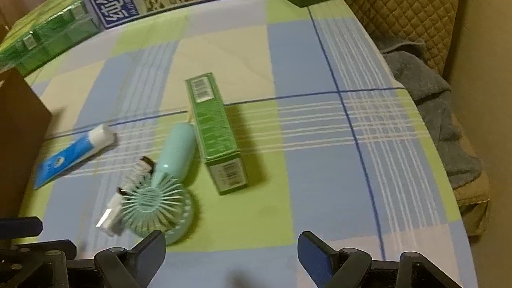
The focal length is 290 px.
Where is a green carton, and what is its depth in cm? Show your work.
Pixel: (216, 132)
Edges: (197, 140), (231, 128)
Span in the image = sqrt((231 - 197)**2 + (140 - 128)**2) = 36 px
True span ~ 3.1 cm
Depth = focal length * true span / span in the image = 290 * 3.1 / 36 = 25.0 cm
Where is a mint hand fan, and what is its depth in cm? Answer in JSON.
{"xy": [164, 186], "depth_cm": 24.8}
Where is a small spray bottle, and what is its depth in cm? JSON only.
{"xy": [112, 211], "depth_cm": 26.1}
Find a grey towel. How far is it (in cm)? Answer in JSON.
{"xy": [434, 103], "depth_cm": 54.7}
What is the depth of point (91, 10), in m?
0.490
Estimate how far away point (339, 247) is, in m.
0.220
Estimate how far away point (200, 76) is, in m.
0.290
